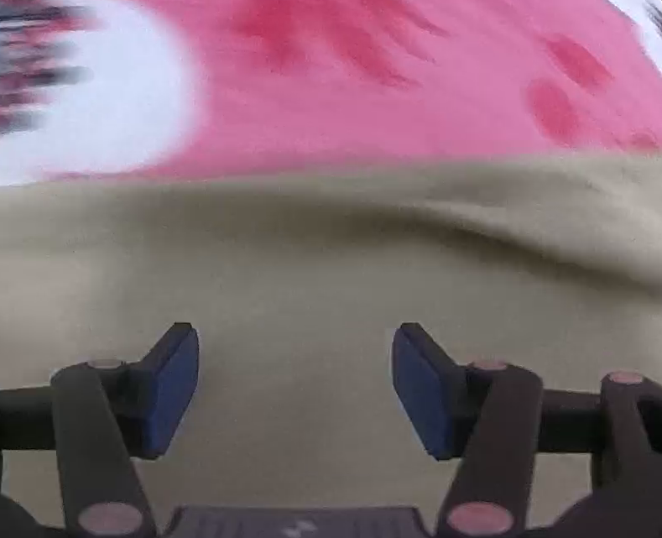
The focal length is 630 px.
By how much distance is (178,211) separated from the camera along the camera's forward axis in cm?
20.0

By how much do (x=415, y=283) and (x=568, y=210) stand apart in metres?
0.079

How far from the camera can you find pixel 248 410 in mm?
180

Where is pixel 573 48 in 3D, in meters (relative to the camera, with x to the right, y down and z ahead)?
(0.157, -0.137, 0.360)

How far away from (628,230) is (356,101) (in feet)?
0.437

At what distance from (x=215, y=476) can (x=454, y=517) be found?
0.378 feet

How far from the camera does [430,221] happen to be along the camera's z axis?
0.743 feet

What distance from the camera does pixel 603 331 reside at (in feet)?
0.763

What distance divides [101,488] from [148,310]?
0.121m

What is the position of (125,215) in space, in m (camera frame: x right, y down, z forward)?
(-0.066, -0.017, 0.194)

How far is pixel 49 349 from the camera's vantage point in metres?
0.167

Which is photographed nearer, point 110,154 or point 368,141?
point 110,154

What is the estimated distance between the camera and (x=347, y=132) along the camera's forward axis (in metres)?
0.254

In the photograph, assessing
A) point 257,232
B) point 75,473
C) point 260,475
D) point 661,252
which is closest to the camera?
point 75,473

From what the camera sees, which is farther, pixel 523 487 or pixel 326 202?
pixel 326 202

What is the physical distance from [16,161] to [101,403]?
0.143 metres

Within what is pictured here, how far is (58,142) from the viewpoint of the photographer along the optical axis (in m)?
0.205

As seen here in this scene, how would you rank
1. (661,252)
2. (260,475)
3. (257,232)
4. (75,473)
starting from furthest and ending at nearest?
(661,252) > (257,232) > (260,475) > (75,473)

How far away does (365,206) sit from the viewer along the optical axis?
0.220 m

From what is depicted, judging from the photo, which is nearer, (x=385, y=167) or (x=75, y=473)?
(x=75, y=473)

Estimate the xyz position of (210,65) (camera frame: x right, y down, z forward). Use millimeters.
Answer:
(-50, -85, 248)

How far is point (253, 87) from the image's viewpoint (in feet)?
0.818

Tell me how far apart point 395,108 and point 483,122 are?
0.048 meters
